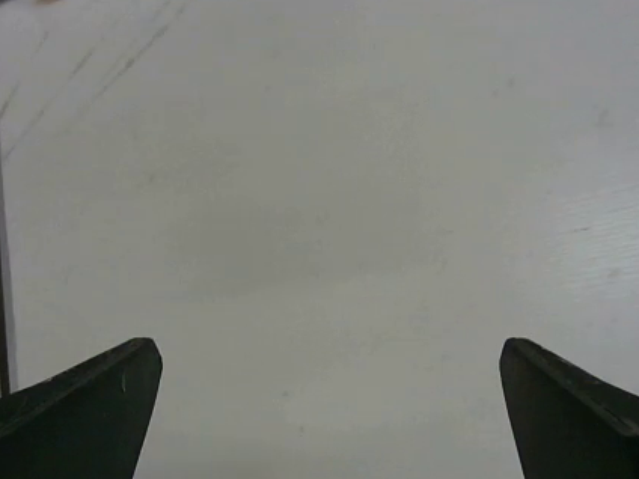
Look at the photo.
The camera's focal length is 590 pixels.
<question>Report the depth difference of point column 204, row 61 with respect to point column 623, row 48. [cm]</question>
<answer>7.9</answer>
<question>Report the depth difference of point column 290, row 449 with respect to point column 56, row 407. [cm]</question>
<answer>26.6</answer>
<question>What depth does the camera see point column 422, row 277 at? [cm]</question>
<answer>36.2</answer>
